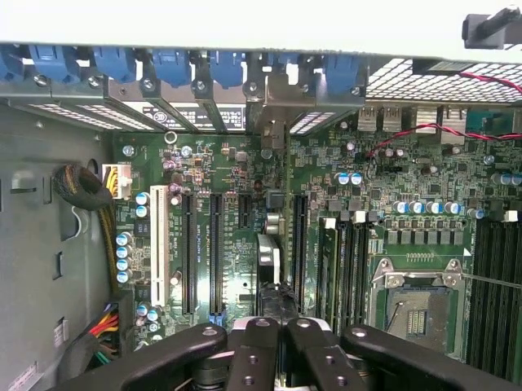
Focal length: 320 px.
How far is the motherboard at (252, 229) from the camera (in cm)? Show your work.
True size ≈ 27.5 cm
Opposite edges: (117, 222), (477, 241)
Size in the image = √((477 - 117)² + (241 - 222)²) = 361 px
Depth = focal length × true size / size in the image = 320 × 27.5 / 361 = 24.4 cm
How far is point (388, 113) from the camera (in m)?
0.221
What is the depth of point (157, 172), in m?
0.233
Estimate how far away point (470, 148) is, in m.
0.242
